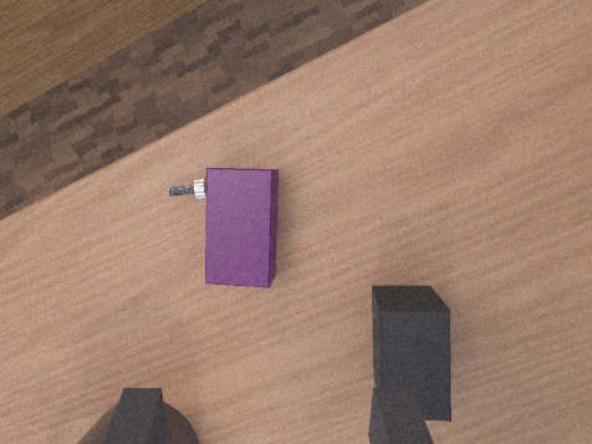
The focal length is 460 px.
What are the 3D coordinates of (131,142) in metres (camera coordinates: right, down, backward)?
(-0.334, -0.161, -0.905)

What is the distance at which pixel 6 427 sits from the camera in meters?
0.312

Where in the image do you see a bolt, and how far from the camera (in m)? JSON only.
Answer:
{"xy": [192, 189], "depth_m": 0.273}

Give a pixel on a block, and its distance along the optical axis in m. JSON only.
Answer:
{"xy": [241, 226], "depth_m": 0.253}

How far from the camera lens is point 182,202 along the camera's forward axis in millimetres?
284

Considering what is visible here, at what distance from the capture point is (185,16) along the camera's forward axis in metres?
0.868

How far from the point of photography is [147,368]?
299 millimetres

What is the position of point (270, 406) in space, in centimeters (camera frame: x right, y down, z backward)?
(-1.7, 11.5, -29.5)

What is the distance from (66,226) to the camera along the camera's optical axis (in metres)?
0.292

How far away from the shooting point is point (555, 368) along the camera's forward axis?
0.916ft

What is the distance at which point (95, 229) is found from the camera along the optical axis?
0.290m

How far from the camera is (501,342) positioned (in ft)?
0.917
